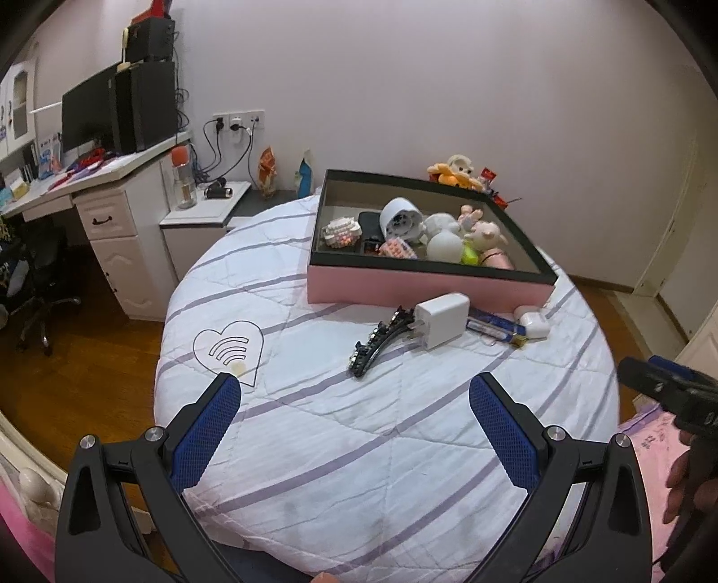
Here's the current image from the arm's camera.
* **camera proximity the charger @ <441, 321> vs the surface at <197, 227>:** The charger @ <441, 321>
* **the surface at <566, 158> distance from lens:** 106.7 cm
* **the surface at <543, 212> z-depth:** 131.8 cm
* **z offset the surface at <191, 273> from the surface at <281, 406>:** 9.7 cm
